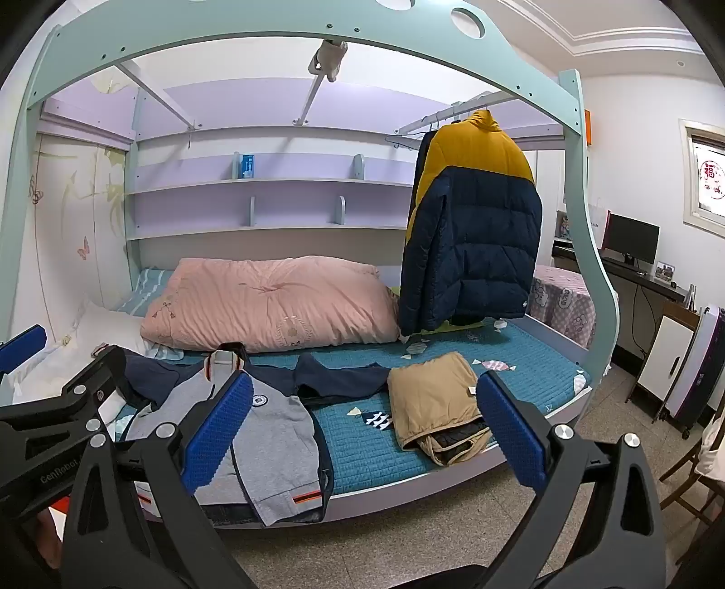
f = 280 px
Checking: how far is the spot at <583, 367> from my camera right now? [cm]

About 85.2 centimetres.

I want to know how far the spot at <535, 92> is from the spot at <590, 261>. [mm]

Close to 649 millimetres.

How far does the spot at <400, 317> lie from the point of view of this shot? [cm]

The depth is 96.5 centimetres.

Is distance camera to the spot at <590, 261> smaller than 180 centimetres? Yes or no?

Yes

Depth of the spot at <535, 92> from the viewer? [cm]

59.3 centimetres from the camera.

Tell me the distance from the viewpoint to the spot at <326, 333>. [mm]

Around 949 millimetres.

